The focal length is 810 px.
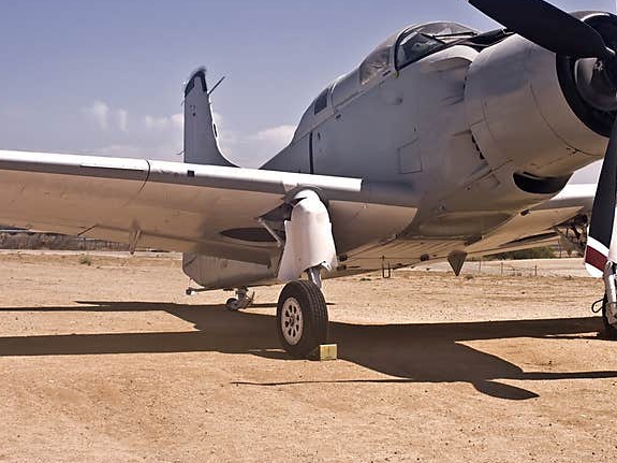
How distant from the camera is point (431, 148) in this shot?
1107 centimetres

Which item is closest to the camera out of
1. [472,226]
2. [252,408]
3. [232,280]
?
[252,408]

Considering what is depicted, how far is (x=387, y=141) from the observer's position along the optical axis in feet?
39.1

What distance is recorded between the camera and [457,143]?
10.7 metres

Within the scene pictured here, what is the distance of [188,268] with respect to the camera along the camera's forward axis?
1921cm

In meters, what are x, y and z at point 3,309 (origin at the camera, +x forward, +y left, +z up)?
(18.18, 6.61, -1.69)

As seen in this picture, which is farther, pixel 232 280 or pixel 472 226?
pixel 232 280

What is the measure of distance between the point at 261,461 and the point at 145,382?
3193 mm

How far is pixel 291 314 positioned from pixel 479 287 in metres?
20.8

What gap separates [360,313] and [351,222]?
793cm

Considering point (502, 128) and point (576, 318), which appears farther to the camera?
point (576, 318)

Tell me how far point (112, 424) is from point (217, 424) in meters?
0.82

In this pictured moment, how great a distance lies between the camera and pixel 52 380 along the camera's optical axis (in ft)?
27.4

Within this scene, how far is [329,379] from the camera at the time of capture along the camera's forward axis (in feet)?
29.2

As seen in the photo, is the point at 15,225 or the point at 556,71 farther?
the point at 15,225

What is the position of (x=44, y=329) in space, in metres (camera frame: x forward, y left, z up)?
(14.40, 4.54, -1.67)

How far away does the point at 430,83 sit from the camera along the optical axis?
1104cm

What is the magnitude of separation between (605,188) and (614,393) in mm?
2708

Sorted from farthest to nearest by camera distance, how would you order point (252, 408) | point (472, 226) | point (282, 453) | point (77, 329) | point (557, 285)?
point (557, 285) > point (77, 329) > point (472, 226) > point (252, 408) > point (282, 453)

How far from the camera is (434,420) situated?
674 cm

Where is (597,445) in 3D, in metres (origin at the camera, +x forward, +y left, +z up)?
(5.85, -2.10, -1.56)

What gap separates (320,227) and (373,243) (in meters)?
1.88

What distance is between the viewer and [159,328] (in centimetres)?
1531
